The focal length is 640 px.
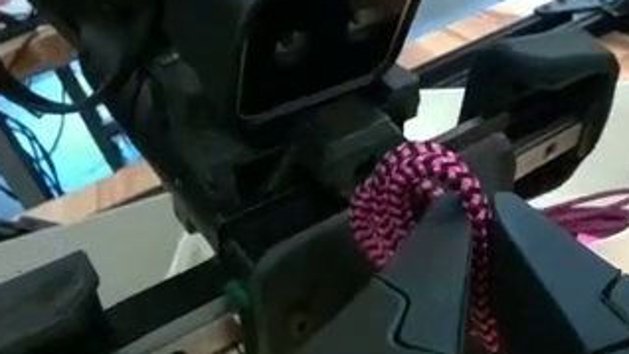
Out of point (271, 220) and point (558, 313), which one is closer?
point (558, 313)

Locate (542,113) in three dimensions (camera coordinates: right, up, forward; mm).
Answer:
(67, 18, 180)

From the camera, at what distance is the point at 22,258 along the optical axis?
448mm

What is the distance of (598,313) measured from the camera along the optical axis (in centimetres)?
6.5

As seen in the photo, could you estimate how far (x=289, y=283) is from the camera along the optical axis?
0.132 m

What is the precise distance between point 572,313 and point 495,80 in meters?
0.122

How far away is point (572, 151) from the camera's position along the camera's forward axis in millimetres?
194

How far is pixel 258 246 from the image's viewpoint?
141 mm

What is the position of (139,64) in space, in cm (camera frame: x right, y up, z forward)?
(-4.8, 3.2, 19.0)

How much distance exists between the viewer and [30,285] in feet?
0.428

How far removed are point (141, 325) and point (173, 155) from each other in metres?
0.051

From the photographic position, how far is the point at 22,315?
123mm

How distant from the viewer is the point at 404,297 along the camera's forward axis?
0.235ft

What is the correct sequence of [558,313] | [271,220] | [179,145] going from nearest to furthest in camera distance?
[558,313] < [271,220] < [179,145]

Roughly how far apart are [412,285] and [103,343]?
82 millimetres

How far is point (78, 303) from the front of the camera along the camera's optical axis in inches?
4.95

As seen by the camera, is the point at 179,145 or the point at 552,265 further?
the point at 179,145

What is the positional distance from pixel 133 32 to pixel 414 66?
1.568ft

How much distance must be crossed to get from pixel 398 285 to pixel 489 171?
81 mm

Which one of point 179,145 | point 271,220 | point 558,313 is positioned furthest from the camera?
point 179,145

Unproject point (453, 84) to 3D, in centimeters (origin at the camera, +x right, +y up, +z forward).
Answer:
(12.9, 8.5, 57.6)

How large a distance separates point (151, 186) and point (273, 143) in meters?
0.489
